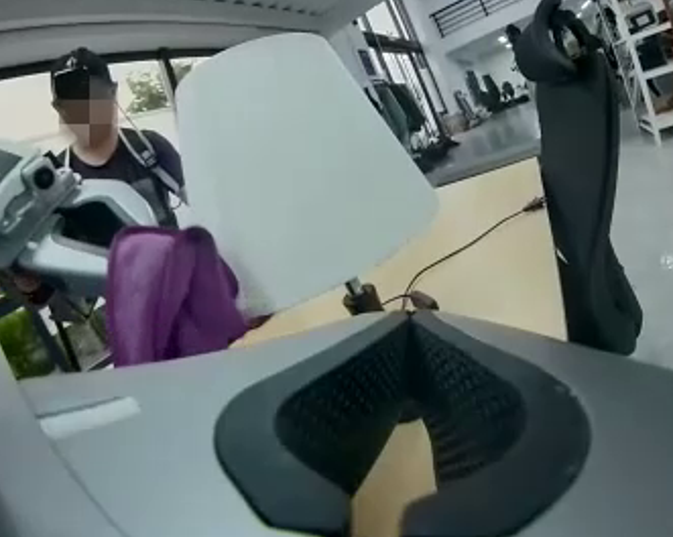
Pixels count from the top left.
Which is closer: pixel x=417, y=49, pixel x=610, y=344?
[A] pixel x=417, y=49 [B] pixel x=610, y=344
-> B
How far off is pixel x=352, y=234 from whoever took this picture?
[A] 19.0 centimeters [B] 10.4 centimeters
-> A
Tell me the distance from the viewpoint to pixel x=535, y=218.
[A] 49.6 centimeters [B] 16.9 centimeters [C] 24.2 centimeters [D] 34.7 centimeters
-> A
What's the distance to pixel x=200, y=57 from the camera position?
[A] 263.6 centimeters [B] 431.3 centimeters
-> A
